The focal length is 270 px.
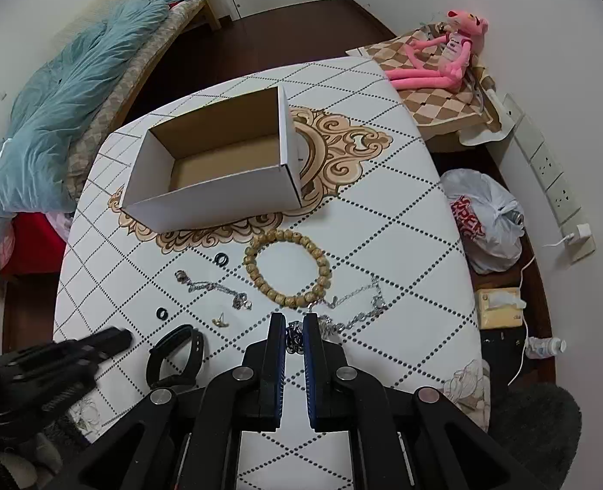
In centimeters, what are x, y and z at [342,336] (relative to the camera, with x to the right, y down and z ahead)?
(3.5, 7.6, 21.2)

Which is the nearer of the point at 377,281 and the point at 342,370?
the point at 342,370

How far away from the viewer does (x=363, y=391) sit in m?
0.065

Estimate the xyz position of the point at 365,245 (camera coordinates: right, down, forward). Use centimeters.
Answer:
(5.8, 0.0, 23.9)

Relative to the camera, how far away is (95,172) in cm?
39.2

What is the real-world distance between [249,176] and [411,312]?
17.6 cm

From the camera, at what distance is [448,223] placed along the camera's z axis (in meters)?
0.230

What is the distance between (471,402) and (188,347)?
270 millimetres

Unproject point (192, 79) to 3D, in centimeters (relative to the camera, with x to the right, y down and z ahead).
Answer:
(-64.2, -100.1, 127.3)

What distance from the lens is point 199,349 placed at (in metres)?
0.225

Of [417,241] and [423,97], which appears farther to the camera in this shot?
[423,97]

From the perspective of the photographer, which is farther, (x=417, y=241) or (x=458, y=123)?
(x=458, y=123)

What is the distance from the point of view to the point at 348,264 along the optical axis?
235 millimetres

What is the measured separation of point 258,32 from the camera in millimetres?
1415

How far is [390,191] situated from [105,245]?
0.378 m

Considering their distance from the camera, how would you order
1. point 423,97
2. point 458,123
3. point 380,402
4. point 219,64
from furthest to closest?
point 219,64 > point 423,97 > point 458,123 > point 380,402

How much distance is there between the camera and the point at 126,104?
2.144ft

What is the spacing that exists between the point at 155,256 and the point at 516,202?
715mm

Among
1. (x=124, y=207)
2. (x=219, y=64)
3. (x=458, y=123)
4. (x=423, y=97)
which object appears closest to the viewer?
(x=124, y=207)

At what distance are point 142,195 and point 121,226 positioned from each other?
95mm

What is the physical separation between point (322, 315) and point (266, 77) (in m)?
0.379

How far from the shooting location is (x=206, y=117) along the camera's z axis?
27.8 centimetres

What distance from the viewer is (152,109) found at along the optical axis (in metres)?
1.224
